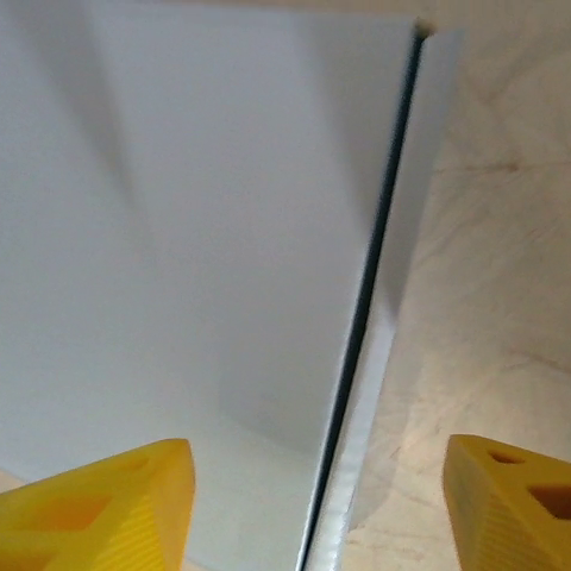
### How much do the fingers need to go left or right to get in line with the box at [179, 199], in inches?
It comes to 1.3 in to the left.

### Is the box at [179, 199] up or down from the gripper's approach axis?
The gripper should go up.

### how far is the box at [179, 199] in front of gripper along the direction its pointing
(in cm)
4.4 cm more.

